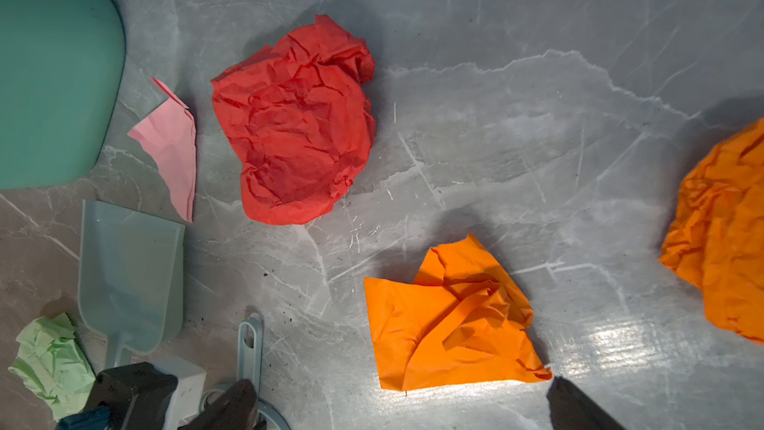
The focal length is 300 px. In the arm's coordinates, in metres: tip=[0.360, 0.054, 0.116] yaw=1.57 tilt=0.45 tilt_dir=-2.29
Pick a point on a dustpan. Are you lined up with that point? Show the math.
Dustpan: pixel (132, 244)
Where the gripper would land: (449, 289)
Offset right in the image ~ -0.310 m
Offset up in the image ~ -0.003 m
Image right, in the arm's axes = (cos(yaw), sin(yaw)) = (cos(1.57), sin(1.57)) = (0.001, 1.000)
Image up, in the arm's axes = (-sin(yaw), cos(yaw)) = (-1.000, 0.001)
Move = offset right * image right + offset up * image up = -0.310 * (0.001, 1.000) + (-0.003) * (-1.000, 0.001) = (0.003, -0.310) m
Goal = tip + move = (0.360, 0.054) + (0.003, -0.310) = (0.363, -0.256) m
Distance to move = sqrt(0.003**2 + (-0.310)**2) = 0.310 m
Lined up (within 0.02 m)? 0.310 >= 0.02, so no
